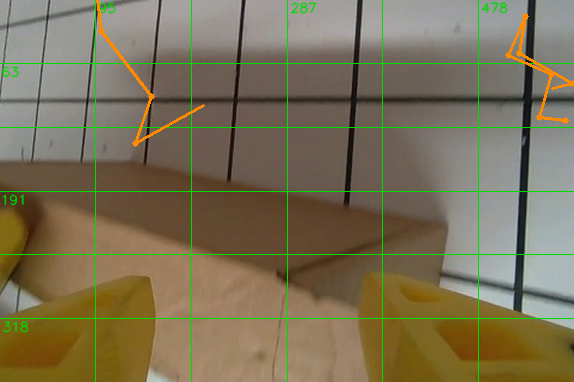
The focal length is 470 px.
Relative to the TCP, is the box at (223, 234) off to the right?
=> No.
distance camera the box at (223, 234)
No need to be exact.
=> ~196 millimeters.
